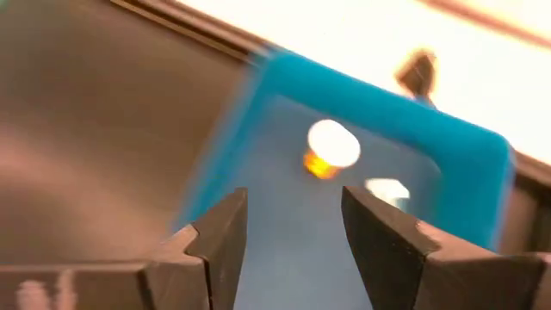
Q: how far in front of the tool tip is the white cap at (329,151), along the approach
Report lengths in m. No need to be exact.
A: About 0.09 m along the axis.
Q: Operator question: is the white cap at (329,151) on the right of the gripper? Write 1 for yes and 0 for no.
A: 1
